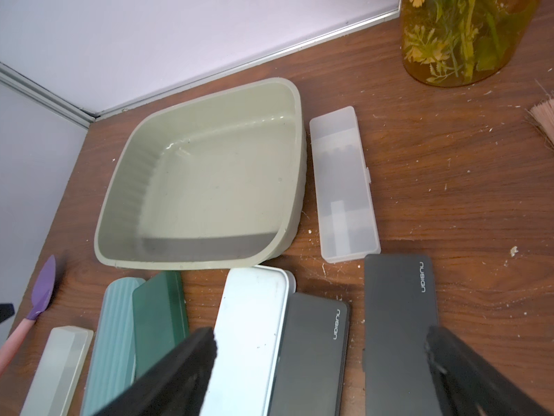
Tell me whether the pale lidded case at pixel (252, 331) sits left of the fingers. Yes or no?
Yes
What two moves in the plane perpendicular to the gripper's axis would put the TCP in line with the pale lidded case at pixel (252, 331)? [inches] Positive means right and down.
[-2.6, 5.9]
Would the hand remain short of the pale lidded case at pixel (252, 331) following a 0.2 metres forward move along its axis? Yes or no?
No
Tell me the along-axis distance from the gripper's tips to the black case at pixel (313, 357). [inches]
3.6
